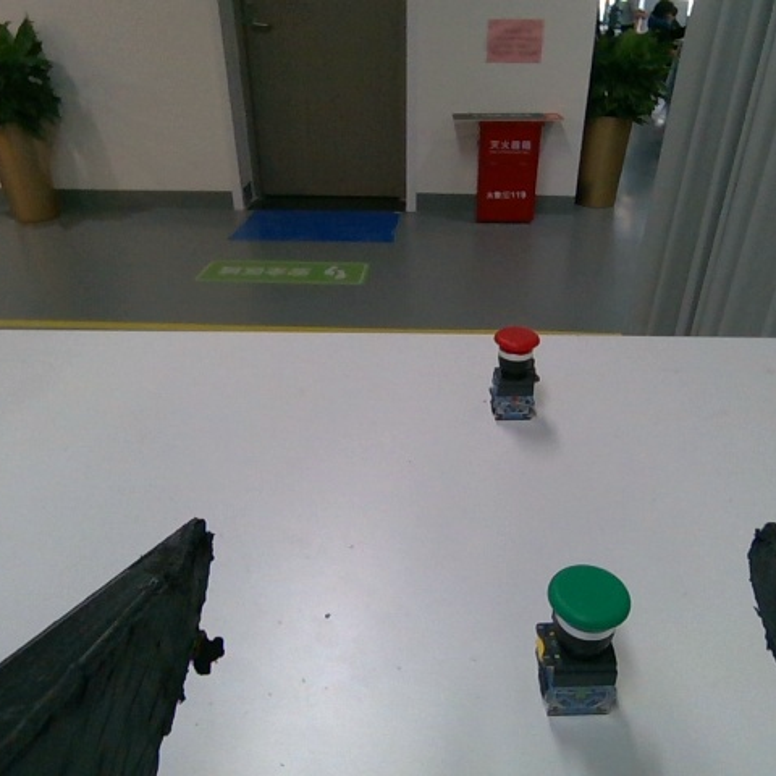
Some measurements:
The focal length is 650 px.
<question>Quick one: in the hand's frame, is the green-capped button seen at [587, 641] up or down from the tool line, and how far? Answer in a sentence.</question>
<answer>The gripper's vertical error to the green-capped button seen at [587, 641], expressed in its own frame, is 17.2 cm down.</answer>
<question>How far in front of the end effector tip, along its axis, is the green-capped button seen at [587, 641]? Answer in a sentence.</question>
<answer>The green-capped button seen at [587, 641] lies ahead of the gripper tips, along the gripper axis, by 12.0 cm.</answer>
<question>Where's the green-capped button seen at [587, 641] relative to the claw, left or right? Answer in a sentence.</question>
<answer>Aligning the TCP with the green-capped button seen at [587, 641] requires a shift to the right.</answer>
